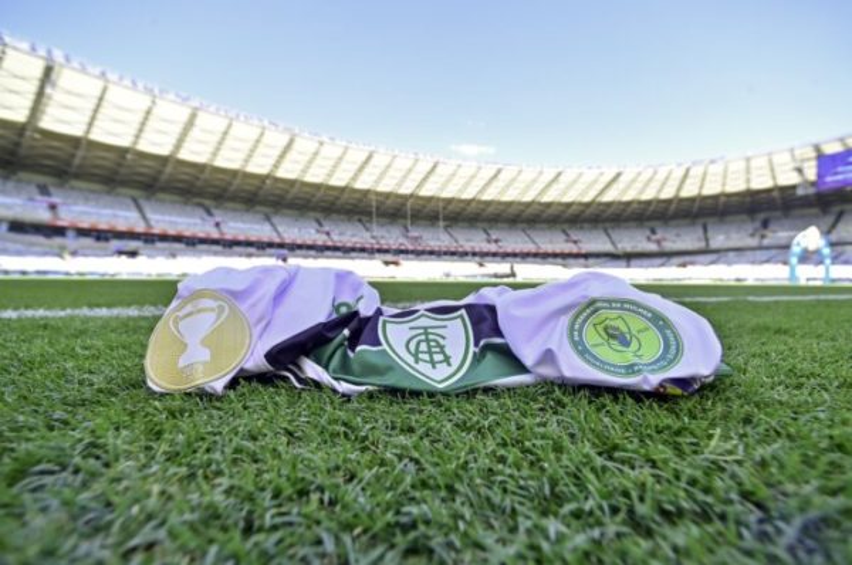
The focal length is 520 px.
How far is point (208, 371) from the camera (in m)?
0.361
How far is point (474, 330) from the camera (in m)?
0.384
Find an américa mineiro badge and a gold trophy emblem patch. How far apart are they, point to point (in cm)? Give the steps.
América mineiro badge: pixel (624, 337), depth ≈ 35.0 cm
Gold trophy emblem patch: pixel (198, 342), depth ≈ 36.9 cm
Offset in the image plane ≈ 29.7 cm
Depth offset = 36.9 − 35.0 = 1.9 cm
Total distance = √(offset in the image plane² + depth offset²) = √(29.7² + 1.9²) = 29.8 cm
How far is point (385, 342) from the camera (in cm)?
37.7
